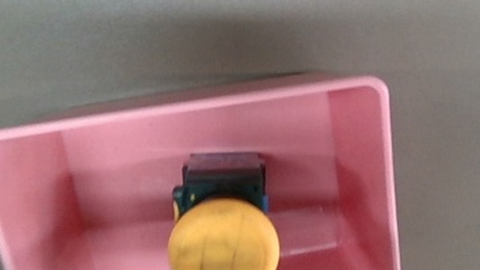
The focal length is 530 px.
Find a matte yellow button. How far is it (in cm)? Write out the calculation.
Position in the image: (224, 247)
Edges: (168, 251), (278, 251)
Span in the image = 278 − 168 = 110 px
True span ≈ 3.8 cm
Depth = focal length × true span / span in the image = 530 × 3.8 / 110 = 18.3 cm
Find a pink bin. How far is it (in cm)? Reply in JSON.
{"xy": [73, 189], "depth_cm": 24.7}
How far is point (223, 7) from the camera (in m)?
0.239
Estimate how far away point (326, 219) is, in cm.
27.0
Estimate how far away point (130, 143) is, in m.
0.246
